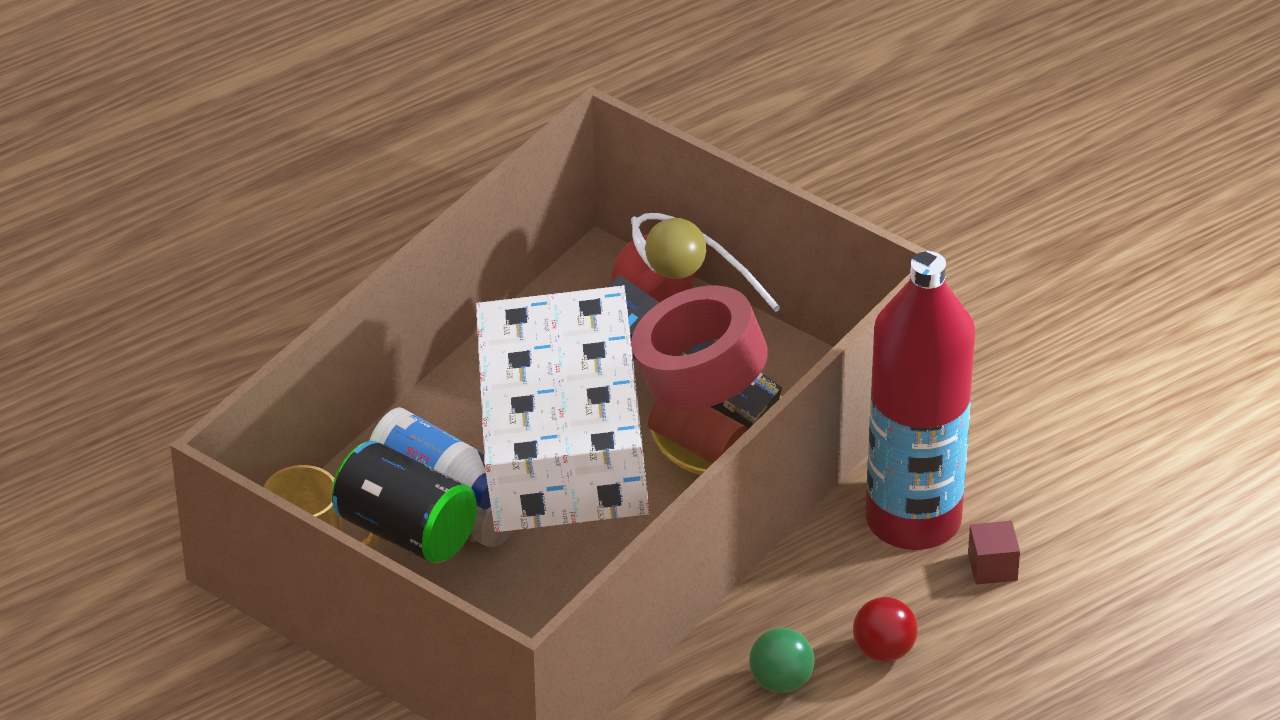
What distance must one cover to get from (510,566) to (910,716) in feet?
1.288

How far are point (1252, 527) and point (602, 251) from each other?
0.697 meters

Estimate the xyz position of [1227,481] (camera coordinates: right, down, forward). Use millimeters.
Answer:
(538, 111, 3825)

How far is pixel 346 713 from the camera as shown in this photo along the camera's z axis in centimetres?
362.7

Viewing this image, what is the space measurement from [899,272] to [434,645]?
0.596 metres

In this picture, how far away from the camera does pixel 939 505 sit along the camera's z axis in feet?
12.238

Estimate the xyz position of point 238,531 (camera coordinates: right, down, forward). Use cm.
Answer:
(-35.0, 14.9, 363.7)

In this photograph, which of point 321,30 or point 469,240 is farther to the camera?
point 321,30

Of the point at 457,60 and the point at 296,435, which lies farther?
the point at 457,60

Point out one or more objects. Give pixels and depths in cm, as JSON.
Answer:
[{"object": "bottle", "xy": [919, 411], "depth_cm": 364.3}, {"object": "cylinder", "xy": [696, 429], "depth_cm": 378.2}]

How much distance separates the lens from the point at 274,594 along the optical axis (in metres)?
3.661

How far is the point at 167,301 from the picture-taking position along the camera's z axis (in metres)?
4.004

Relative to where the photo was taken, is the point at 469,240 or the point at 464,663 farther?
the point at 469,240

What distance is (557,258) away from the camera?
4.039 metres

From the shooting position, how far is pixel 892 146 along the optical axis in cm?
416.2

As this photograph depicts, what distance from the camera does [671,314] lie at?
3.758 metres

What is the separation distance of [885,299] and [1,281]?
0.879 meters

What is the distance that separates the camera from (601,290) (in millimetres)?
3761
